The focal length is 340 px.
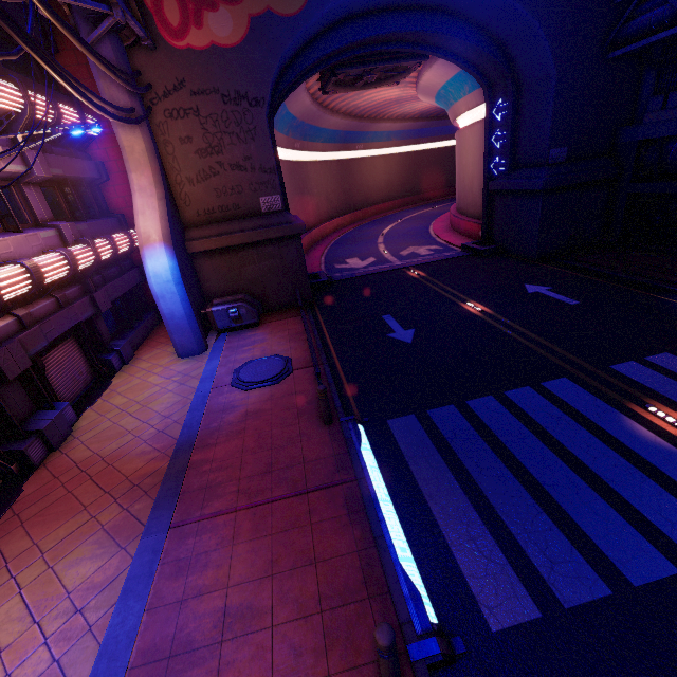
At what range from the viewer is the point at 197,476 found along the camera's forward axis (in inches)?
297

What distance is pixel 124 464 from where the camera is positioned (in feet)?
27.0

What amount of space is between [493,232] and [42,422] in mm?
24070

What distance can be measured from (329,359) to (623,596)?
351 inches

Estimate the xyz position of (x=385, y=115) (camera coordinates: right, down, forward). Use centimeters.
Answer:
(582, -2755, 4188)

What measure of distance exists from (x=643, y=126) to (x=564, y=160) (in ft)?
10.5

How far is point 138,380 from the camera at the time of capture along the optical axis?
12.2 m

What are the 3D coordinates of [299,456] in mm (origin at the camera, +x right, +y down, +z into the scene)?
(-869, 2654, 7617)

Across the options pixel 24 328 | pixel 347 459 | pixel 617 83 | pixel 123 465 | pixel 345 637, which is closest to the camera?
pixel 345 637

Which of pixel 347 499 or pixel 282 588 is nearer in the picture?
pixel 282 588

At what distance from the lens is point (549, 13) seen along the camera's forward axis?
1438 cm

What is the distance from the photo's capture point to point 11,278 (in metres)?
8.35

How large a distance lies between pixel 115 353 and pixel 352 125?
3670 cm

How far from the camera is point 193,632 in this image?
15.8 ft

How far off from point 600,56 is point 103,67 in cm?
2007

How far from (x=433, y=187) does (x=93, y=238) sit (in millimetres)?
54211

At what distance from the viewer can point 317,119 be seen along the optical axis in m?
30.5

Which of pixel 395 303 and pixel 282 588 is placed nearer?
pixel 282 588

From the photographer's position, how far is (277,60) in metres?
13.4

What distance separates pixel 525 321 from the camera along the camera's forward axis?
12352mm

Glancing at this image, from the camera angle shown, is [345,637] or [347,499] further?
[347,499]

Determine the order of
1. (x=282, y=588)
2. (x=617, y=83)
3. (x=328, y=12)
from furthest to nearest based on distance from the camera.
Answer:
(x=617, y=83) > (x=328, y=12) > (x=282, y=588)

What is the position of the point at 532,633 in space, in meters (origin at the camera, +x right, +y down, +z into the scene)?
(2.52, 3.83, 4.40)
